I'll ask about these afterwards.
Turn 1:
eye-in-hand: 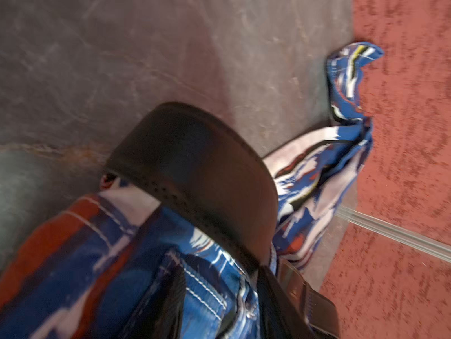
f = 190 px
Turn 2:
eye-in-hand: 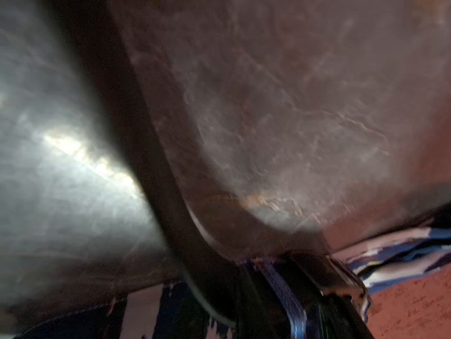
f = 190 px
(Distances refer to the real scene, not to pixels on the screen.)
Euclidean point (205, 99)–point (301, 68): 1.4 inches
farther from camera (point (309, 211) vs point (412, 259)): point (412, 259)
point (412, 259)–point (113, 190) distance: 15.3 inches
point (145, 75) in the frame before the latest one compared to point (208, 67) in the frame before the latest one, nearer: point (145, 75) in the frame before the latest one
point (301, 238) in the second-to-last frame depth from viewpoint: 10.5 inches
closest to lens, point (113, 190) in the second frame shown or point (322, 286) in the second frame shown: point (113, 190) in the second frame shown
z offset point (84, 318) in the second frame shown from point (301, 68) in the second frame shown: 1.7 inches
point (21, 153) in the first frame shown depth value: 3.2 inches
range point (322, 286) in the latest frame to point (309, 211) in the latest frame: 2.3 inches
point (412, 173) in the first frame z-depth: 17.3 inches
